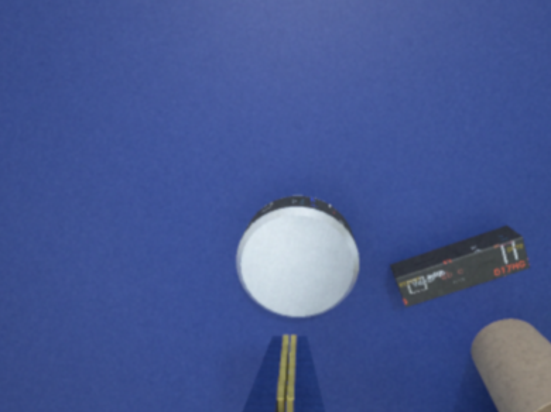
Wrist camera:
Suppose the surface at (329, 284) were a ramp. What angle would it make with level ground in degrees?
0°
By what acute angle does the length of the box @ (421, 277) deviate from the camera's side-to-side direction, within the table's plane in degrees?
23°
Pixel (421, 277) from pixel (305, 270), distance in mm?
84 mm
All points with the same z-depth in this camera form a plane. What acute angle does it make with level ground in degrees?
19°
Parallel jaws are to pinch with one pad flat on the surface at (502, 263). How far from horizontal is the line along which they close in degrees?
90°
